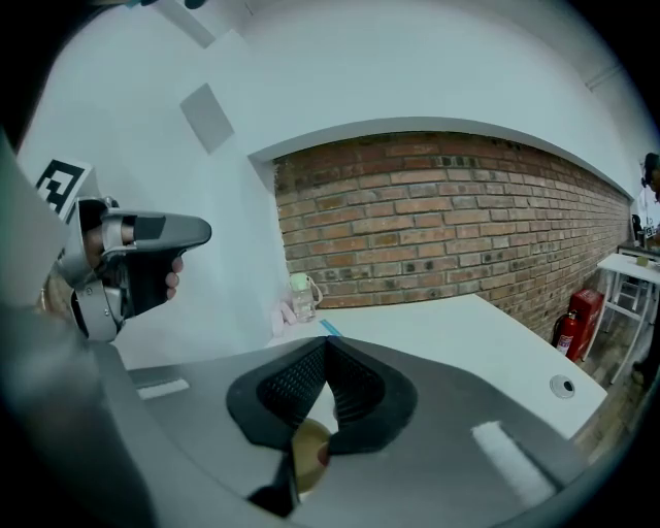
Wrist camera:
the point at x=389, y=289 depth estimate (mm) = 599
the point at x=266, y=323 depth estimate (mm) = 497
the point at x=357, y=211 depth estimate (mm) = 578
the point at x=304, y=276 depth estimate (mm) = 563
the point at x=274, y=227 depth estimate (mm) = 623
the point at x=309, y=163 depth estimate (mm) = 577
